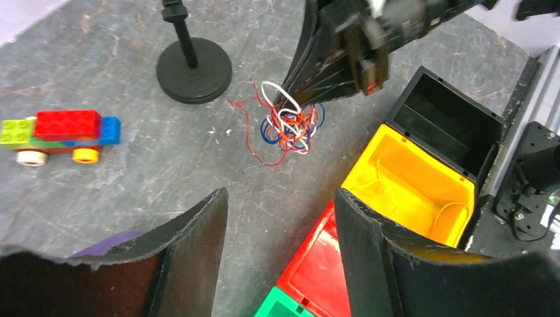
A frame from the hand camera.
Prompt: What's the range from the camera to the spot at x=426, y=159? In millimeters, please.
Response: 366

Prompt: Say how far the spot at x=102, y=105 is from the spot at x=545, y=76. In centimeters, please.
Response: 79

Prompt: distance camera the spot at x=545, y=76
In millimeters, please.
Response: 544

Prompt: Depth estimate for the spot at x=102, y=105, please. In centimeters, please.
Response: 41

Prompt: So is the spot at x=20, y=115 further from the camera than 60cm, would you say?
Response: No

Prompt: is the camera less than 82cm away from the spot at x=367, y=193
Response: Yes

